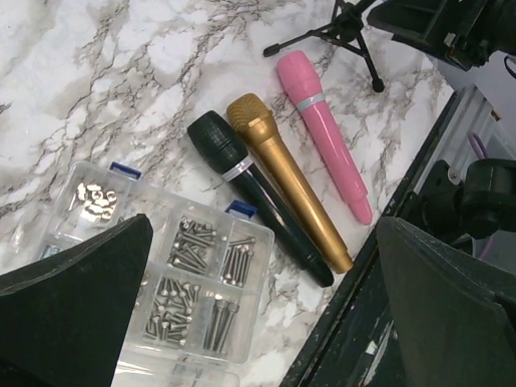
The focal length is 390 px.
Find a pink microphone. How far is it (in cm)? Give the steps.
Position in the image: (299, 77)
Edge pixels: (287, 54), (371, 222)
Apparent span = sqrt((371 - 287)^2 + (222 - 54)^2) = 188 px
Actual span ≈ 23.8 cm
Depth = focal length * actual span / apparent span = 390 * 23.8 / 188 = 49.4 cm
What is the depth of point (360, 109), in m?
0.572
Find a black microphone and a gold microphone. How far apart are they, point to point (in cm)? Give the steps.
Black microphone: pixel (216, 142), depth ≈ 39.9 cm
Gold microphone: pixel (250, 117), depth ≈ 42.5 cm
Gap in the image plane ≈ 4.4 cm
Depth gap = 42.5 - 39.9 = 2.6 cm
Distance = sqrt(gap in the image plane^2 + depth gap^2) = sqrt(4.4^2 + 2.6^2) = 5.1 cm
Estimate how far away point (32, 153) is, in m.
0.348
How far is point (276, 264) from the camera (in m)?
0.441
